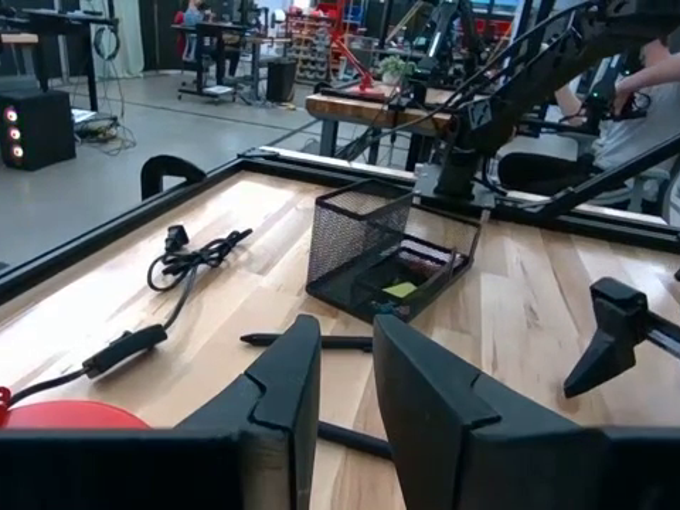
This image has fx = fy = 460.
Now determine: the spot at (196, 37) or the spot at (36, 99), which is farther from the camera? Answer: the spot at (196, 37)
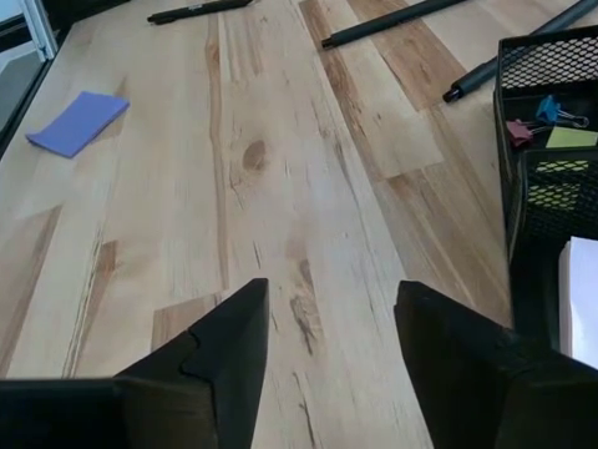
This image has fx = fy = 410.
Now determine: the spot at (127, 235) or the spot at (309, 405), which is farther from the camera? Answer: the spot at (127, 235)
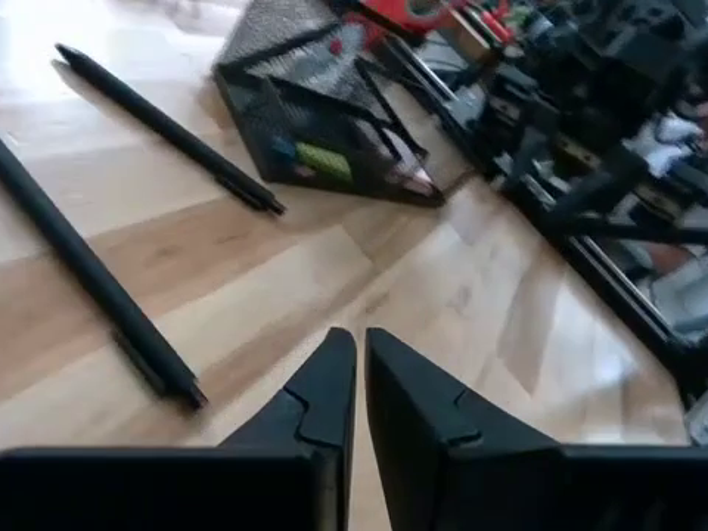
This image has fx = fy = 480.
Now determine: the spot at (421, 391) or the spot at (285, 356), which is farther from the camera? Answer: the spot at (285, 356)
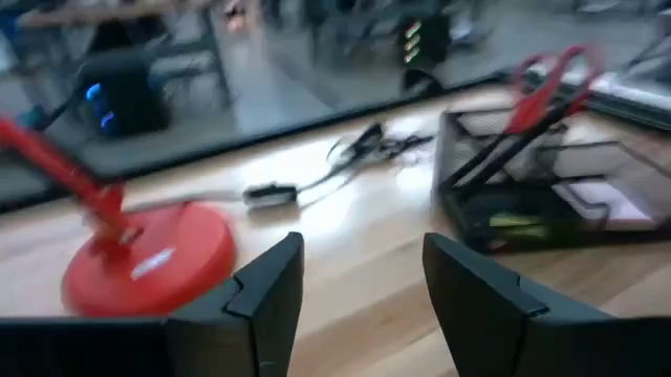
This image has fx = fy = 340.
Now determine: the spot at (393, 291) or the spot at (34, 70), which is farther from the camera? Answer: the spot at (34, 70)
